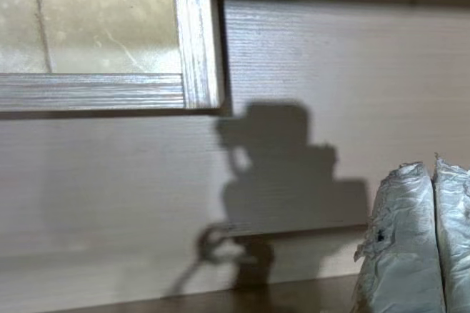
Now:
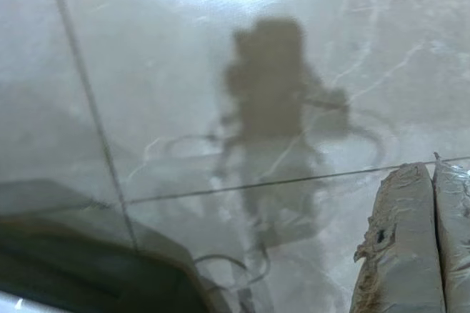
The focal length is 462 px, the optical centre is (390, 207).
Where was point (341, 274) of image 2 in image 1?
out of view
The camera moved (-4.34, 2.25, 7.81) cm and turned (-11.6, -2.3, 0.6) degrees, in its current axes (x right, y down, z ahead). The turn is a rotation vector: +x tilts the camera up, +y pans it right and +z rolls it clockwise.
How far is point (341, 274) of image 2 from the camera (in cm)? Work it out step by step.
Match in image 1: out of view, so can't triangulate
Depth by eye ≈ 70.3 cm
